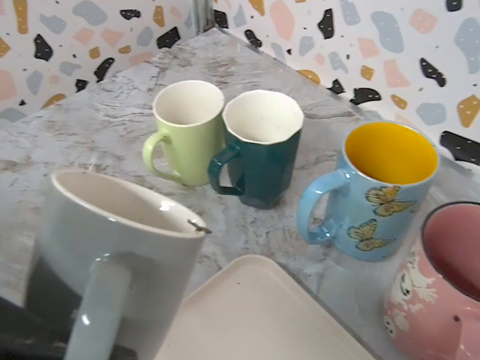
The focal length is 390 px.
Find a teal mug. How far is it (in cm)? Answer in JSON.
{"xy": [261, 117], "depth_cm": 44.2}
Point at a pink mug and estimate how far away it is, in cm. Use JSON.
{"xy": [478, 271], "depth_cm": 32.0}
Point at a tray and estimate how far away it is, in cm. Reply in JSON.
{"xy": [253, 343], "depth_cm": 36.3}
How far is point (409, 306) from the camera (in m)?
0.313
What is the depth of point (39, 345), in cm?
13.3
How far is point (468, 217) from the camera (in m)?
0.307
